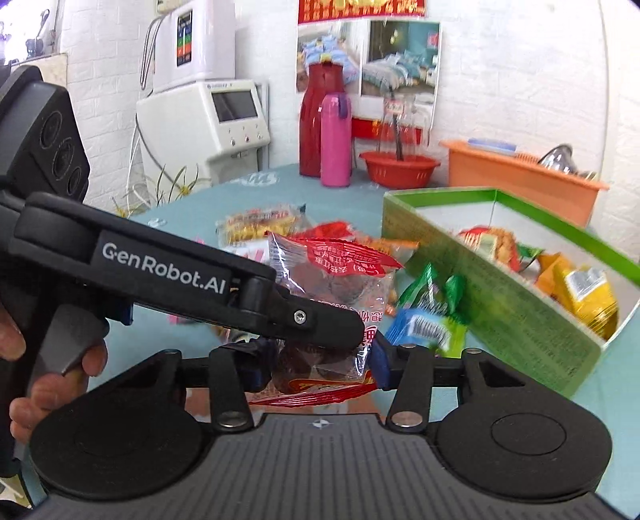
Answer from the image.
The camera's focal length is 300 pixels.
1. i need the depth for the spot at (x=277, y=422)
5.6 cm
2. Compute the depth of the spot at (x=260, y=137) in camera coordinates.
82.3 cm
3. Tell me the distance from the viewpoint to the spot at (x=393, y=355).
9.6 cm
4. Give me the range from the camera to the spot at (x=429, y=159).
64.2 cm
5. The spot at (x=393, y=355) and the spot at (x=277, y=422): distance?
5.2 cm
